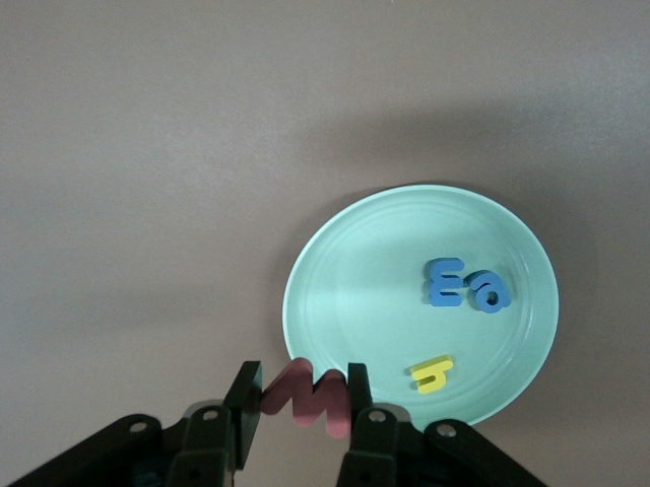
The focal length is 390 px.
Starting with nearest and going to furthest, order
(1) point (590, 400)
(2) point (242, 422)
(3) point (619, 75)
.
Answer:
(2) point (242, 422), (3) point (619, 75), (1) point (590, 400)

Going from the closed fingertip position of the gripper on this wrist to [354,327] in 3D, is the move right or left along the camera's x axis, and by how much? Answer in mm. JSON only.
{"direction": "right", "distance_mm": 32}

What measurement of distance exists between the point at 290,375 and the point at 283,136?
0.187 meters

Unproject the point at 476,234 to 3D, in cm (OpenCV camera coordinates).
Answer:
(10.9, -0.9, 28.7)

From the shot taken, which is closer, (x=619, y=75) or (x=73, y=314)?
(x=619, y=75)

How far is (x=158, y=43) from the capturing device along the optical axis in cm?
27.3

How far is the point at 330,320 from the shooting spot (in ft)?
1.026

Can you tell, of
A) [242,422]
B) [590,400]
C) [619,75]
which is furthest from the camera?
[590,400]

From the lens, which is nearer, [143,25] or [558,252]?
[143,25]

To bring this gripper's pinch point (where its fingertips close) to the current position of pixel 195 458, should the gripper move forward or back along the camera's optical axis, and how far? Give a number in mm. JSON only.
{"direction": "back", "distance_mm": 74}

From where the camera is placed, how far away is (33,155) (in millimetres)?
297

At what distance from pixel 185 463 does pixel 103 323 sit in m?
0.290

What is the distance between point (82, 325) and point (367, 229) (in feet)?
0.834

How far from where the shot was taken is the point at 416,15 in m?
0.260

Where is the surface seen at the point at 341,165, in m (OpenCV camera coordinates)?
(0.010, -0.060, 0.288)

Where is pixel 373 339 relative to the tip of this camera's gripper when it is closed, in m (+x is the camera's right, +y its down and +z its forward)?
(0.047, 0.012, 0.154)

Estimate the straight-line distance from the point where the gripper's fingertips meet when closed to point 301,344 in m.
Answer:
0.144

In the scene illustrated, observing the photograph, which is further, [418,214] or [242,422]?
[418,214]

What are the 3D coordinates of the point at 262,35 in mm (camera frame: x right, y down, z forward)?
(-45, -146, 268)

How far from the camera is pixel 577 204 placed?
0.287m

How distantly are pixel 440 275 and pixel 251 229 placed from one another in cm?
14.8

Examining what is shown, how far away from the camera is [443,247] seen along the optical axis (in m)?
0.295

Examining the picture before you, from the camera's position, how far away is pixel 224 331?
12.89 inches

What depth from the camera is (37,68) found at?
28.1 cm

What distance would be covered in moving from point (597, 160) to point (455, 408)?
0.708 ft

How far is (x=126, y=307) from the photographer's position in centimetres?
32.6
